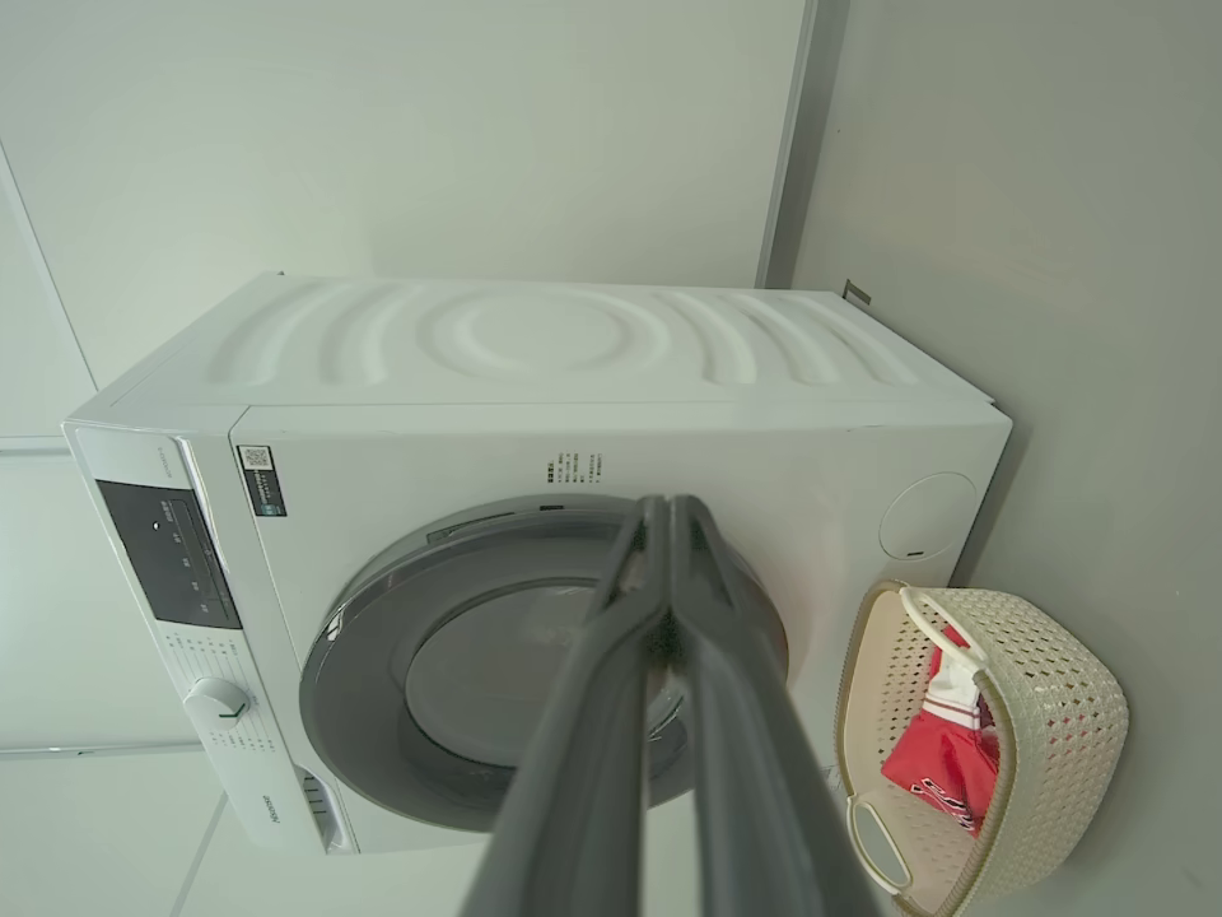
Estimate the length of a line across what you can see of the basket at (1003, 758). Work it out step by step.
True size ≈ 24.9 cm
Edge pixels: (838, 742), (1113, 769)
Size in pixels = √((1113 − 838)² + (769 − 742)²) = 276 px
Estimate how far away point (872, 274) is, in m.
0.845
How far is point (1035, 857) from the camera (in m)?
0.442
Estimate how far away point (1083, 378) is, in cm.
49.8
